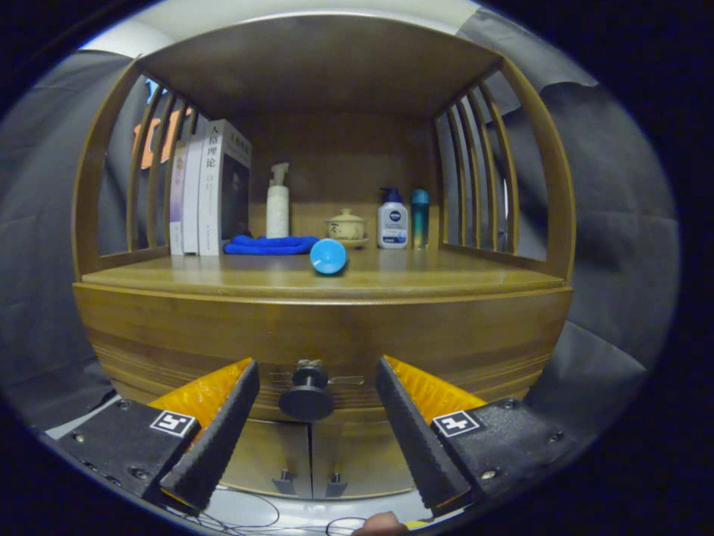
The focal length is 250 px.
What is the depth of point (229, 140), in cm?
36.9
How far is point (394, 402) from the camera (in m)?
0.101
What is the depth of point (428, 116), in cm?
42.5
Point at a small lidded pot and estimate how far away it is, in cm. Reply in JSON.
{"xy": [347, 226], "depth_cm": 44.2}
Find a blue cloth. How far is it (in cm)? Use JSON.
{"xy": [271, 244], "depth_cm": 39.0}
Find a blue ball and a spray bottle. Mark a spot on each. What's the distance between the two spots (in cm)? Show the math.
Blue ball: at (328, 255), depth ~ 22.1 cm
Spray bottle: at (278, 202), depth ~ 46.7 cm
Difference across the image ~ 16.2 cm
Depth difference = 46.7 - 22.1 = 24.6 cm
Straight-line distance = sqrt(difference across the image**2 + depth difference**2) = sqrt(16.2**2 + 24.6**2) = 29.5 cm
